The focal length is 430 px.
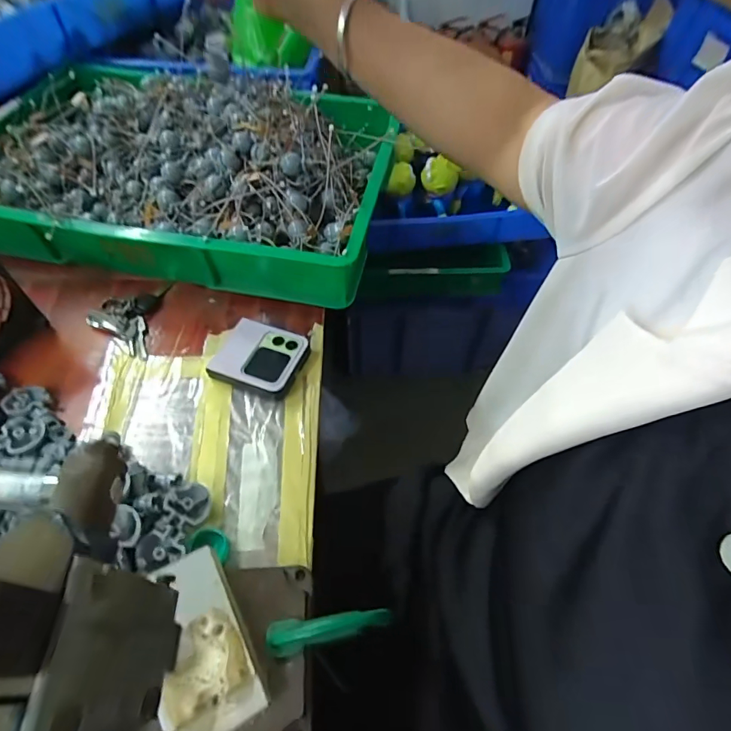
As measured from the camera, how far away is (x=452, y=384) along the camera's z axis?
128.9cm

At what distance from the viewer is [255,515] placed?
0.382 metres

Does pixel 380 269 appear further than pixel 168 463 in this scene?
Yes

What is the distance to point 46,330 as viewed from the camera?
515 millimetres

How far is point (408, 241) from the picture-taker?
897 millimetres

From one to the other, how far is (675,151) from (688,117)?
16mm

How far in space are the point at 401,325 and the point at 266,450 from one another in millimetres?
814

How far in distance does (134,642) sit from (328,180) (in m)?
0.497

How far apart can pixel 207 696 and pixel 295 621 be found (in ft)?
0.217

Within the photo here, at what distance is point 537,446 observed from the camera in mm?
255

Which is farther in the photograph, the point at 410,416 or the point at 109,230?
the point at 410,416

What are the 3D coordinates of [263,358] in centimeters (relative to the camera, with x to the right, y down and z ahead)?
(-10.9, -0.8, 46.3)

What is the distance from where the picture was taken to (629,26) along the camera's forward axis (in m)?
2.093

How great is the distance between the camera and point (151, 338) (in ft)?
1.658

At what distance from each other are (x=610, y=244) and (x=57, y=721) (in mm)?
352

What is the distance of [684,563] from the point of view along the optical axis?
176mm

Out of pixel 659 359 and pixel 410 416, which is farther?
pixel 410 416

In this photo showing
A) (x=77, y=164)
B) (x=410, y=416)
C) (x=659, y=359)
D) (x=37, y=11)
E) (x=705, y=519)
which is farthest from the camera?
(x=410, y=416)

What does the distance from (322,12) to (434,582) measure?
499mm

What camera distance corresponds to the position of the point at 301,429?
1.413ft

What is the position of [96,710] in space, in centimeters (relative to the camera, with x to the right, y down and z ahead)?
(-9.3, 12.0, 14.9)

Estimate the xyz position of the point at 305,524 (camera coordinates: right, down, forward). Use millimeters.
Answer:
(-52, 140, 378)

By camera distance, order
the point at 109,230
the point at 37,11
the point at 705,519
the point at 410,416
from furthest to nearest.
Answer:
the point at 410,416 > the point at 37,11 > the point at 109,230 > the point at 705,519
